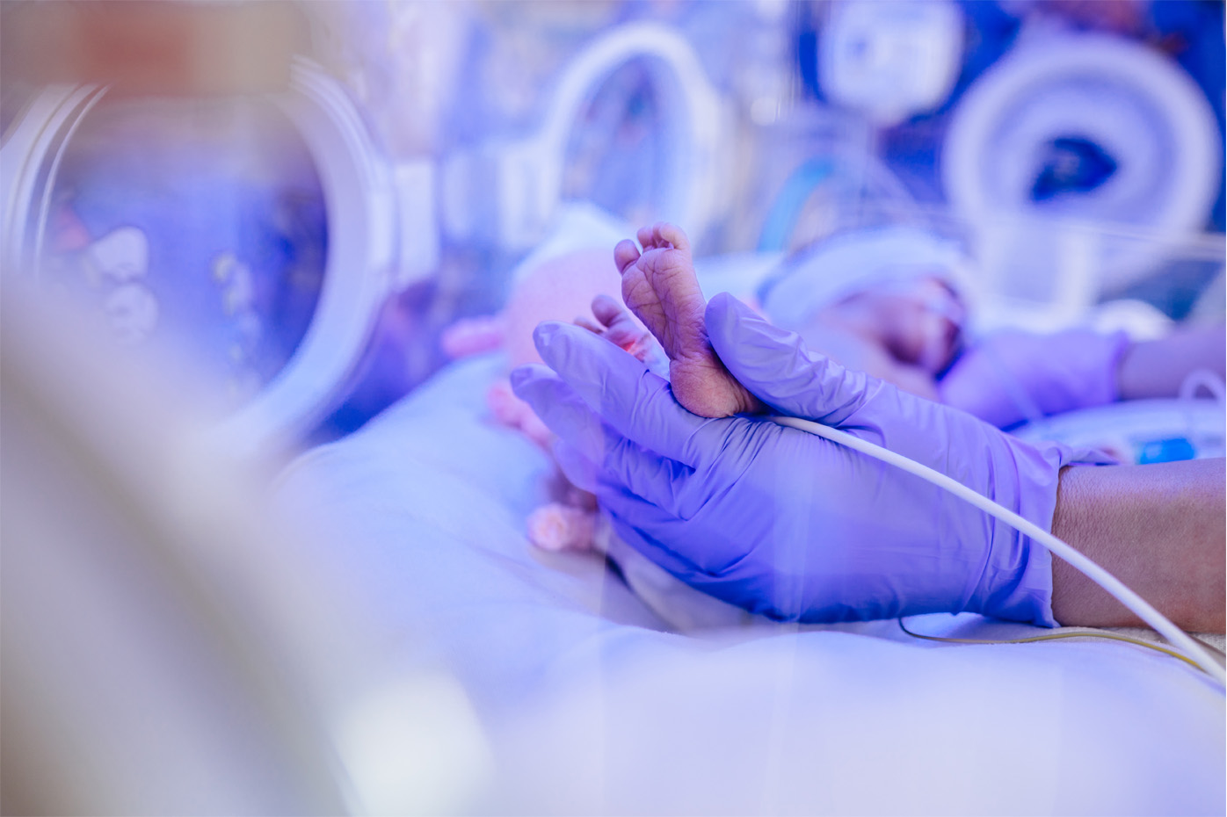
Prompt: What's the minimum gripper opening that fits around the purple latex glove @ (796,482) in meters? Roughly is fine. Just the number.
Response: 0.09

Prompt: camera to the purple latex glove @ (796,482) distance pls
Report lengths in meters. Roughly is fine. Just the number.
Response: 0.29

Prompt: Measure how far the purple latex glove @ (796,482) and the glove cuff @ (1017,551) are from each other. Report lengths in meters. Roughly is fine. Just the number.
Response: 0.08

